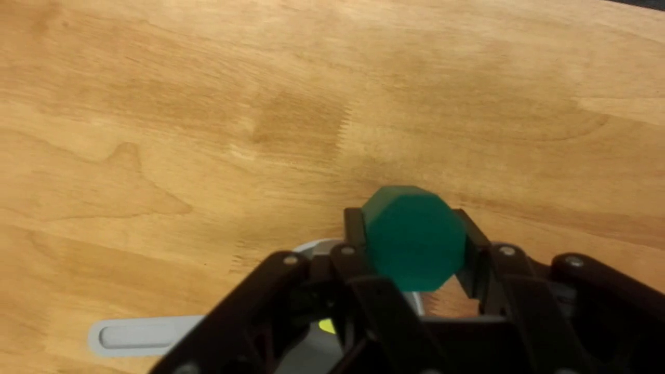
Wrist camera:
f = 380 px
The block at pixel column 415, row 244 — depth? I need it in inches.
The block at pixel column 415, row 244 sits about 5.5 inches away.

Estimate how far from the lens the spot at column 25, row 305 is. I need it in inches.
About 10.0 inches.

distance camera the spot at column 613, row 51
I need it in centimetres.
The depth is 24.0 centimetres.

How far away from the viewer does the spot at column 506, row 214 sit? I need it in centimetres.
Its depth is about 24.2 centimetres.

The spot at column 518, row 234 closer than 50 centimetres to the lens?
yes

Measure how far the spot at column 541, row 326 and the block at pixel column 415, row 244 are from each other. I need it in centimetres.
Somewhere around 5.9 centimetres.

